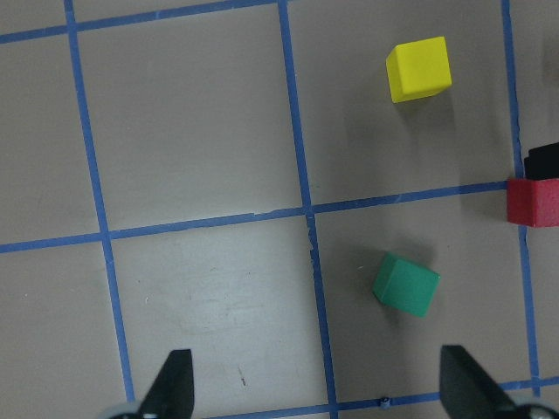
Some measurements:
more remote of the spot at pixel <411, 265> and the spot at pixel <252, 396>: The spot at pixel <252, 396>
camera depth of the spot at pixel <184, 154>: 46 centimetres
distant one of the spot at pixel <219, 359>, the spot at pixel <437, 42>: The spot at pixel <219, 359>
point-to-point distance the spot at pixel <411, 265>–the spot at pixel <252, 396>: 25 centimetres
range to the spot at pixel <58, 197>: 47 centimetres
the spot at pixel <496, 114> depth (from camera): 45 centimetres
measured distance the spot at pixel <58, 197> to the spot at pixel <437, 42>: 45 centimetres
